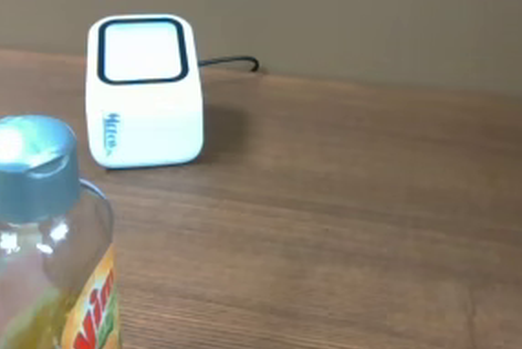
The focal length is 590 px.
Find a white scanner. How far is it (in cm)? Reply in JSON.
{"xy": [146, 123], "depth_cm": 45.6}
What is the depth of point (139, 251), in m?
0.385
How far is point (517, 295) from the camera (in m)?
0.358
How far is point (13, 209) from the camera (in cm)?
18.9
